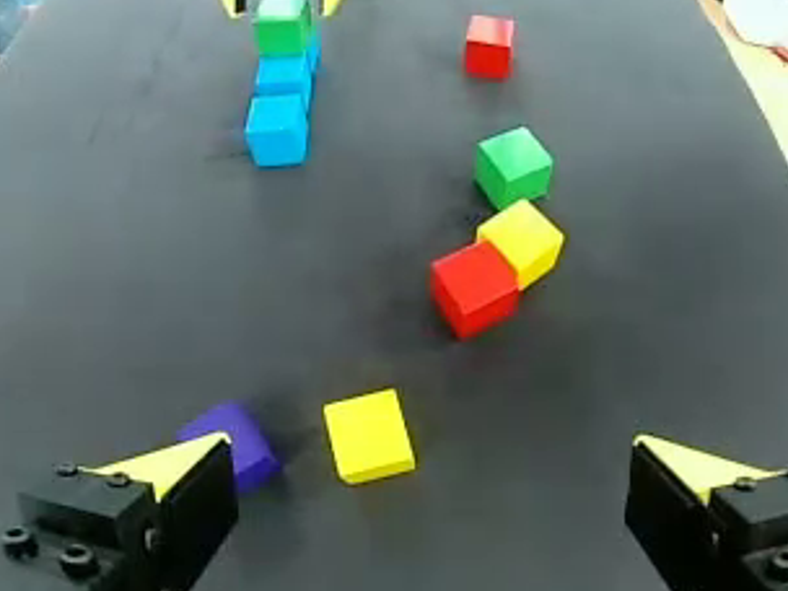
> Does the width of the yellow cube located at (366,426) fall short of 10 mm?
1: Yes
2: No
2
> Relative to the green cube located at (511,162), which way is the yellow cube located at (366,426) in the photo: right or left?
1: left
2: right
1
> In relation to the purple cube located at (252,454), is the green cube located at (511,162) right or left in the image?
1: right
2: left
1
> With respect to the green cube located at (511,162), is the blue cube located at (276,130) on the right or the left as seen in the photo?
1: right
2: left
2
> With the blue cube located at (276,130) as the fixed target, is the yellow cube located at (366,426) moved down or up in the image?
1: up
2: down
1
